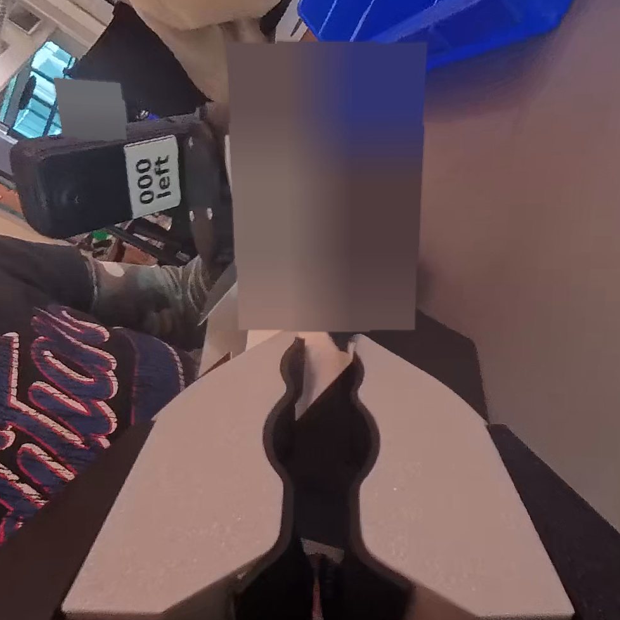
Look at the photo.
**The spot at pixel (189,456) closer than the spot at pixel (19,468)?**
Yes

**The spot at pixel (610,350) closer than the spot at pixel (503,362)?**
Yes

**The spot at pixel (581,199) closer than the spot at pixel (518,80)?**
Yes

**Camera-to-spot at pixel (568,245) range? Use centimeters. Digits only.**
23.3

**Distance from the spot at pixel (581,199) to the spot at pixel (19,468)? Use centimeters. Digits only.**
31.4

